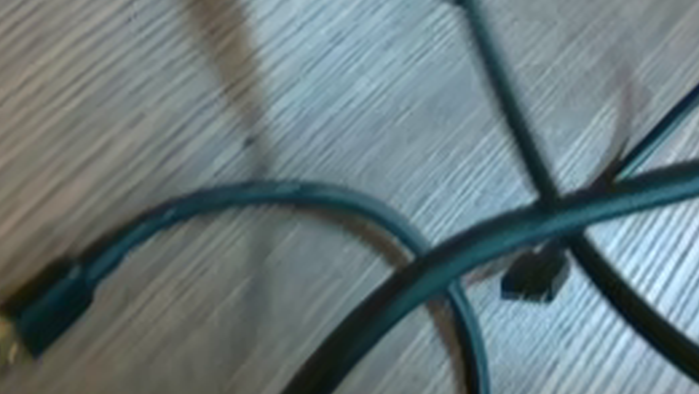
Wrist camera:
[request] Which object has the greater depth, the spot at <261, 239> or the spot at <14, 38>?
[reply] the spot at <261, 239>
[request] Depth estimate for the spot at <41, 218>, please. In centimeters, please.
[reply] 18.8 centimeters
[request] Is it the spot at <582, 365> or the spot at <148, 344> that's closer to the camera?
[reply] the spot at <148, 344>
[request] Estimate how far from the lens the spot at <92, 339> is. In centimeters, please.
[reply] 19.0 centimeters
